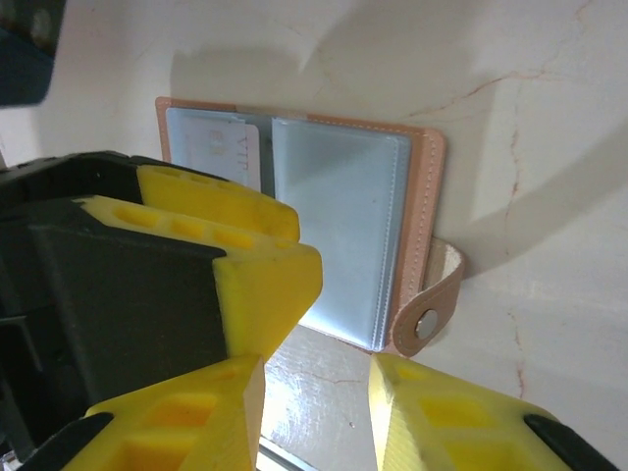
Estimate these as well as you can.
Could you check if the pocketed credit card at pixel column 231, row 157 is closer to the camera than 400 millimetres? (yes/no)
Yes
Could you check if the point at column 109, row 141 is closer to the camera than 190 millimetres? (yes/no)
No
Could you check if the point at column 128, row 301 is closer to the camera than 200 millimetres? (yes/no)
Yes
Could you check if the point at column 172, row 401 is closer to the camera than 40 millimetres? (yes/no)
No
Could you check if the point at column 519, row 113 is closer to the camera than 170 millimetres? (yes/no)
Yes
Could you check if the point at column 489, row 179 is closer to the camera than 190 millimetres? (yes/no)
Yes
